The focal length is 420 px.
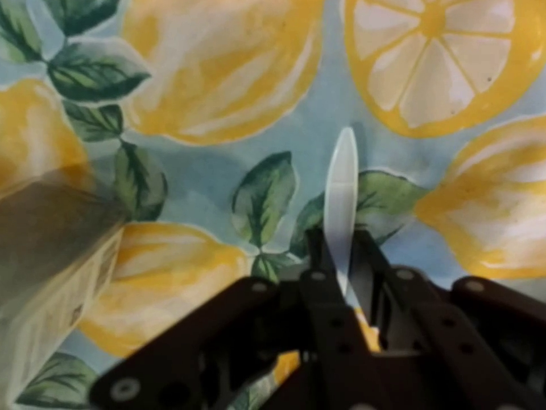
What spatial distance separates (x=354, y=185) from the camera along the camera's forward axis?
16.2 cm

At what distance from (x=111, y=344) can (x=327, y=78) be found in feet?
0.496

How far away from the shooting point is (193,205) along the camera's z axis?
0.169 meters

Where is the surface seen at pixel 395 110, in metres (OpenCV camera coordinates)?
(0.045, -0.035, 0.154)

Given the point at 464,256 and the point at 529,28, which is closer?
the point at 529,28

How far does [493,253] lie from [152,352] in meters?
0.141

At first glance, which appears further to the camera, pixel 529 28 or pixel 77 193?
pixel 77 193

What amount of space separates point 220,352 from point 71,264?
0.064 m

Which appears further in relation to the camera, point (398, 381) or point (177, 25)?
point (177, 25)

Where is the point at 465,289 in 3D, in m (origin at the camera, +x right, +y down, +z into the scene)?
(0.054, 0.024, 0.118)

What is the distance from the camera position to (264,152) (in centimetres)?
16.1

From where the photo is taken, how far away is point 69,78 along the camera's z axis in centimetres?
15.6

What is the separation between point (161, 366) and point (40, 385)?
15.6cm

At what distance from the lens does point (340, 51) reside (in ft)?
0.487

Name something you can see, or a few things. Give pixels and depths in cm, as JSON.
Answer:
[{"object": "box", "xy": [55, 308], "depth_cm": 12.4}, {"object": "knife", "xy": [342, 200], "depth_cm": 16.3}]

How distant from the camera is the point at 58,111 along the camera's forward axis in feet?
0.525

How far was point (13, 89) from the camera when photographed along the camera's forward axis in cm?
15.8

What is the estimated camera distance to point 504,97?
0.151 m
